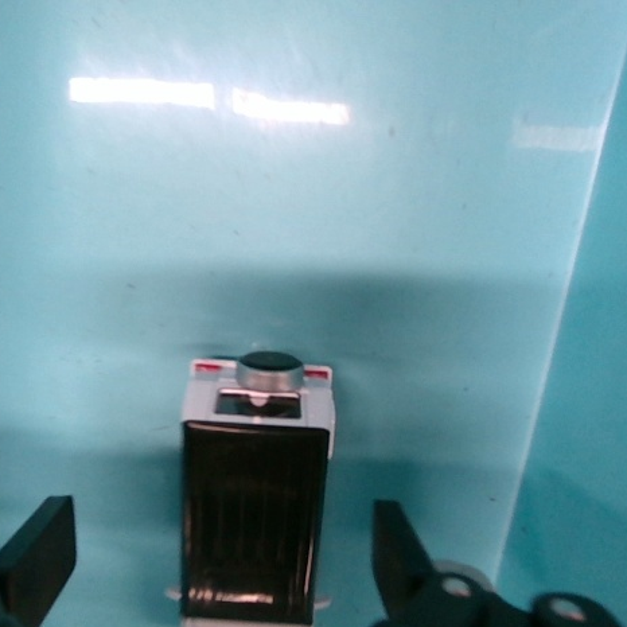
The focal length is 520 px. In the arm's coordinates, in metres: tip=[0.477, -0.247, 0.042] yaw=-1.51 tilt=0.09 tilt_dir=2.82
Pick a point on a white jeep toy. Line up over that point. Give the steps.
White jeep toy: pixel (254, 518)
Spot straight below the gripper: (228, 514)
Error right in the picture ≈ 0.009 m
Error up in the picture ≈ 0.000 m
Picture right, in the arm's axes = (cos(yaw), sin(yaw)) = (cos(-1.51), sin(-1.51)) = (0.061, -0.998)
Picture up, in the arm's axes = (-sin(yaw), cos(yaw)) = (0.998, 0.061)
Move = error right × picture right + error up × picture up = 0.009 × (0.061, -0.998) + 0.000 × (0.998, 0.061) = (0.001, -0.009) m
Goal = tip + move = (0.477, -0.247) + (0.001, -0.009) = (0.478, -0.256) m
Distance to move = √(0.001² + (-0.009)²) = 0.009 m
Lined up to begin with (within 0.02 m)? 0.009 < 0.02, so yes
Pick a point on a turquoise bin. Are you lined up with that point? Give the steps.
Turquoise bin: pixel (272, 202)
Spot straight below the gripper: (228, 514)
Error right in the picture ≈ 0.014 m
Error up in the picture ≈ 0.096 m
Picture right, in the arm's axes = (cos(yaw), sin(yaw)) = (cos(-1.51), sin(-1.51)) = (0.061, -0.998)
Picture up, in the arm's axes = (-sin(yaw), cos(yaw)) = (0.998, 0.061)
Move = error right × picture right + error up × picture up = 0.014 × (0.061, -0.998) + 0.096 × (0.998, 0.061) = (0.097, -0.008) m
Goal = tip + move = (0.477, -0.247) + (0.097, -0.008) = (0.574, -0.255) m
Distance to move = √(0.097² + (-0.008)²) = 0.097 m
Lined up (within 0.02 m)? 0.097 ≥ 0.02, so no
